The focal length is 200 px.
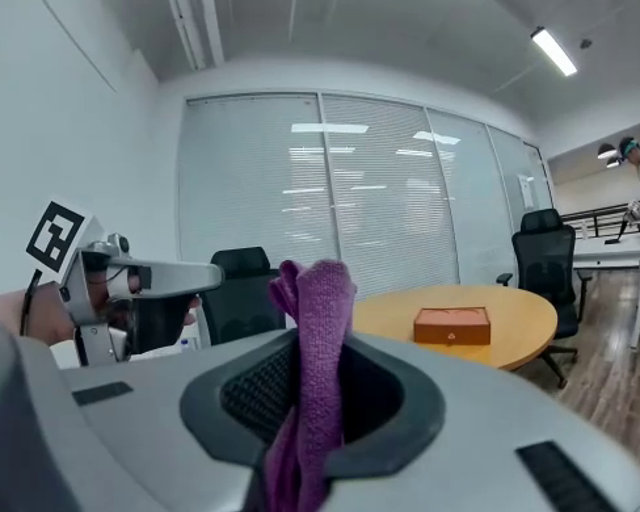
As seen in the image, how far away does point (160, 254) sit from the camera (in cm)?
114.8

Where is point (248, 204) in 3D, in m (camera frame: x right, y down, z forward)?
(-0.499, -0.354, 1.300)

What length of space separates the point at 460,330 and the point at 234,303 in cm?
111.6

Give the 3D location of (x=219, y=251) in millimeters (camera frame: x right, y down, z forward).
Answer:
(-625, -20, 1163)

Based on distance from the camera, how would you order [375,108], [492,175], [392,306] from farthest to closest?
[492,175]
[375,108]
[392,306]

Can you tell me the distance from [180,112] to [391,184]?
1.84 meters

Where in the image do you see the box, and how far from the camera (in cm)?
[451,327], 56.3 cm

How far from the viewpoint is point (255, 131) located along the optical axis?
129.7cm

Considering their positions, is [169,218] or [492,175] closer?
[169,218]

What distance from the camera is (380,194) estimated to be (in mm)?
1494

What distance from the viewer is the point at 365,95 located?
1.44 m

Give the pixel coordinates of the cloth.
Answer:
(314, 377)

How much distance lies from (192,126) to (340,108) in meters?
1.24

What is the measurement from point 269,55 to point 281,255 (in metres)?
1.85

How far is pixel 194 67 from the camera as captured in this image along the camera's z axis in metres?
1.11

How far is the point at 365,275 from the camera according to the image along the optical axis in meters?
1.47

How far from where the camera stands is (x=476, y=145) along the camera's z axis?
175.8cm

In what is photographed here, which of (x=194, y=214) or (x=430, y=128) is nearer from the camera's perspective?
(x=194, y=214)

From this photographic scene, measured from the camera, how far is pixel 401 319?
862 millimetres
